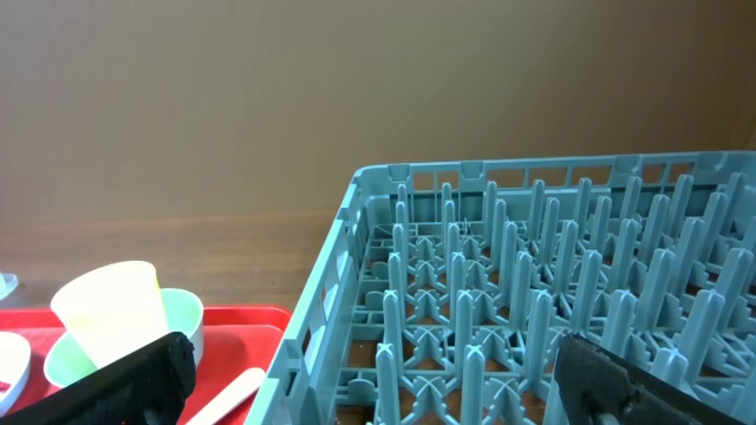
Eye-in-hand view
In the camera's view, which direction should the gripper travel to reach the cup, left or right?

left

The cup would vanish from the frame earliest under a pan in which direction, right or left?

right

